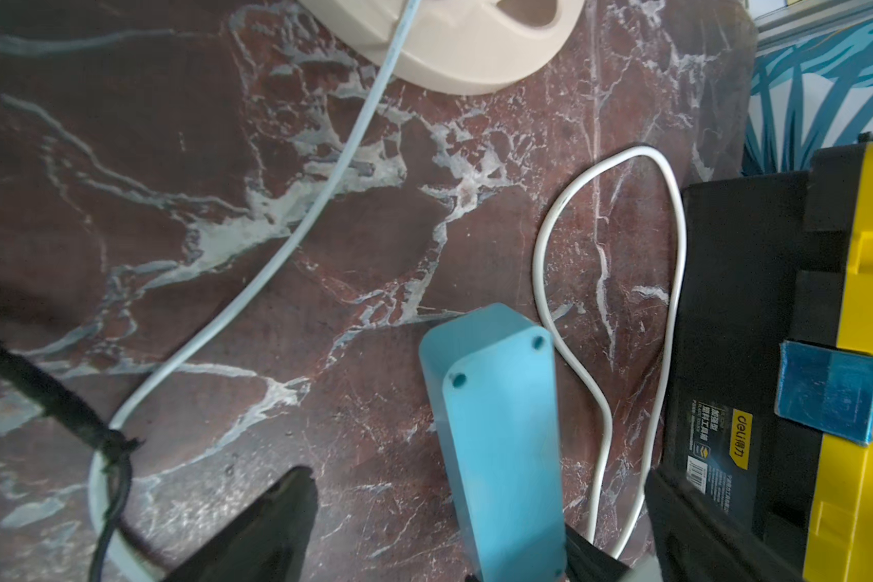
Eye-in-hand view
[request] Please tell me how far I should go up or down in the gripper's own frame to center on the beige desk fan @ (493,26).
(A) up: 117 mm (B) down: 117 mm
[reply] (A)
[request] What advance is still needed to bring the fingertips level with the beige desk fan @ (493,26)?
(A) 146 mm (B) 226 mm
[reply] (A)
